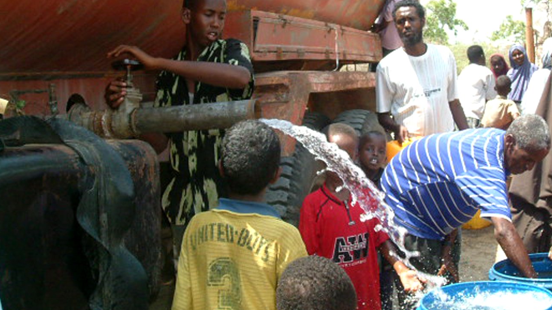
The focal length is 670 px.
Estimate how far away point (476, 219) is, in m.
6.03
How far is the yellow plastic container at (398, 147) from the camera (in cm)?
457.8
